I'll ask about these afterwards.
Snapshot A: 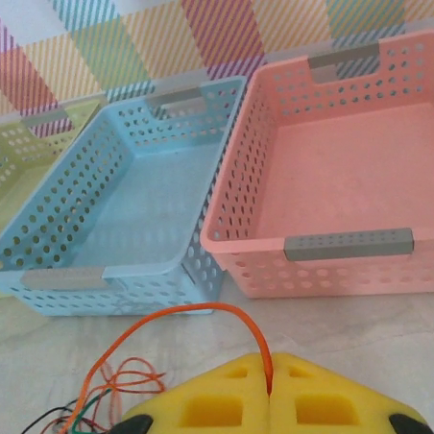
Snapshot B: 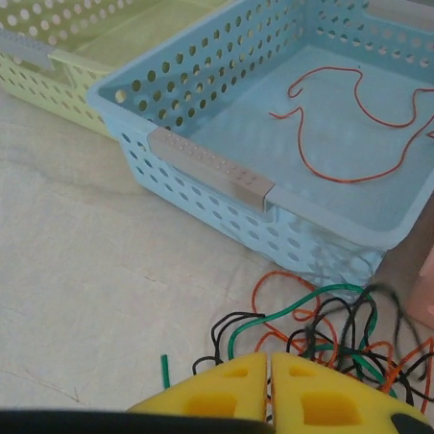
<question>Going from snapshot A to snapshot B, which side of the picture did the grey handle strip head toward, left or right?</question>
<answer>left</answer>
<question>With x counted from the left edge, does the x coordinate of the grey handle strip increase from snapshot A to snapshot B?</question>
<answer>no</answer>
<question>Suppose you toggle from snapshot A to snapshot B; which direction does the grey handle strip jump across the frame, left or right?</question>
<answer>left</answer>
